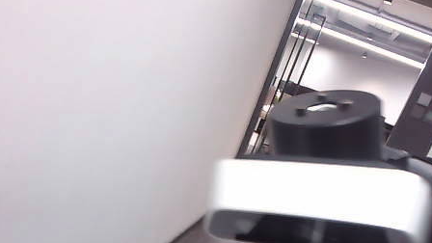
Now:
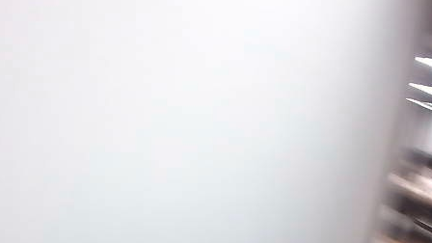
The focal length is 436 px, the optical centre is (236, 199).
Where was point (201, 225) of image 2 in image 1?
[42, 135]
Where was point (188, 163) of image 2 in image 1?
[23, 59]
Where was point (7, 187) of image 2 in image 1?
out of view
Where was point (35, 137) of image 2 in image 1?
out of view
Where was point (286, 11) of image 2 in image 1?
out of view
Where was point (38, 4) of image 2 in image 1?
out of view
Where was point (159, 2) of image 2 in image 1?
out of view
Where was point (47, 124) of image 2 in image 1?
out of view
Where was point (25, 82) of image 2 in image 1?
out of view
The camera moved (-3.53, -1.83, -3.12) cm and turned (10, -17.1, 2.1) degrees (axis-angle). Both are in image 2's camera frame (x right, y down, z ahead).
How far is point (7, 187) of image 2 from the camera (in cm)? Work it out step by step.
Match in image 1: out of view, so can't triangulate
Depth by eye: about 66.5 cm
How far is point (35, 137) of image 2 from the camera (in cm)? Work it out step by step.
Match in image 1: out of view, so can't triangulate
Depth by eye: about 67.9 cm
